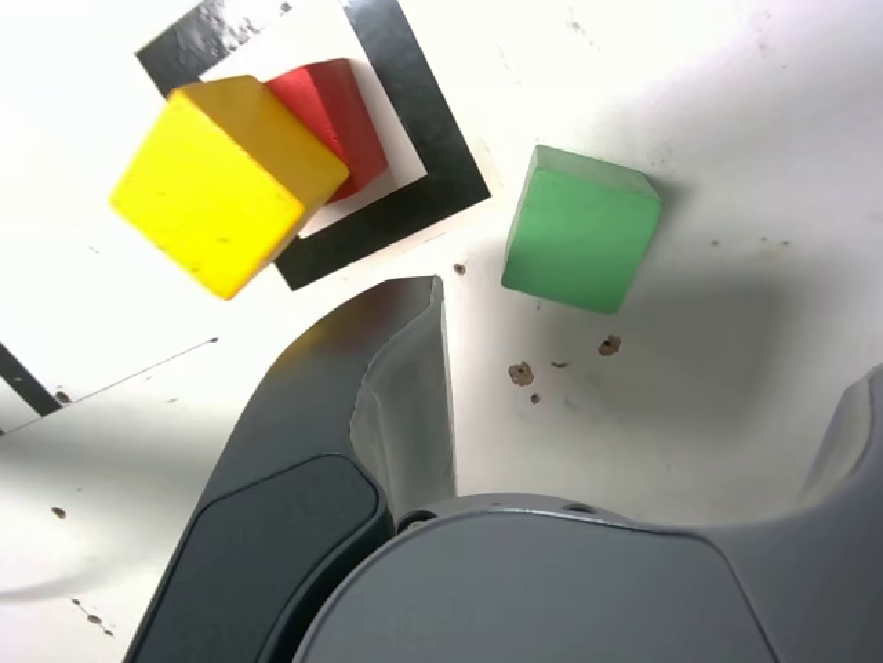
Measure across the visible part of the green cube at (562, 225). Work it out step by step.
Physical size: about 4.1 cm
Edge pixels: (516, 212), (644, 250)
Size in the image = sqrt((644 - 516)^2 + (250 - 212)^2) = 134 px
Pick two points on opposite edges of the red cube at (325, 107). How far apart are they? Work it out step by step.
Physical size: about 3.9 cm
Edge pixels: (304, 67), (366, 182)
Size in the image = sqrt((366 - 304)^2 + (182 - 67)^2) = 131 px
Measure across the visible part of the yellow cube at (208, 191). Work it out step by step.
Physical size: about 5.4 cm
Edge pixels: (158, 246), (285, 108)
Size in the image = sqrt((285 - 158)^2 + (246 - 108)^2) = 188 px
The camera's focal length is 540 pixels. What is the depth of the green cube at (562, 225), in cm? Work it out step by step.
Distance = focal length * physical size / size in the image = 540 * 4.1 / 134 = 16.5 cm
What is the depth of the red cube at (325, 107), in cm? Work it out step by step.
Distance = focal length * physical size / size in the image = 540 * 3.9 / 131 = 16.1 cm
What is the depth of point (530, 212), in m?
0.16
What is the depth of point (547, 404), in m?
0.24
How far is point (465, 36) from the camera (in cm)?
18.0
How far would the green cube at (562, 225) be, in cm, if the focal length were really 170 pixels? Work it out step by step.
Distance = focal length * physical size / size in the image = 170 * 4.1 / 134 = 5.2 cm
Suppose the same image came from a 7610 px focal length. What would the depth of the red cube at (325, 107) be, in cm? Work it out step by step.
Distance = focal length * physical size / size in the image = 7610 * 3.9 / 131 = 226.6 cm
